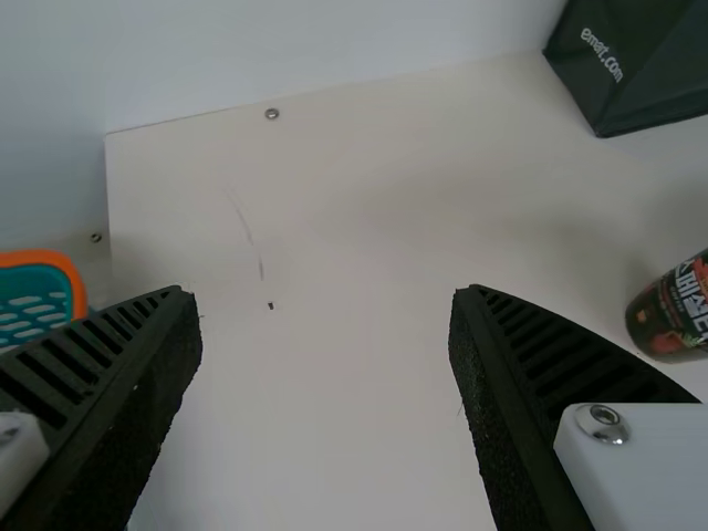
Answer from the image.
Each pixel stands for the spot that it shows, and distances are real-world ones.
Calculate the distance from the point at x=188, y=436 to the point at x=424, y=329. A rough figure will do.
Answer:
About 201 mm
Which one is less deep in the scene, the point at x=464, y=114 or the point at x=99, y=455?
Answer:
The point at x=99, y=455
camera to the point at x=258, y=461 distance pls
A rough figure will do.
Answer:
About 316 mm
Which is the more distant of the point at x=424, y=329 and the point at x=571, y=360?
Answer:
The point at x=424, y=329
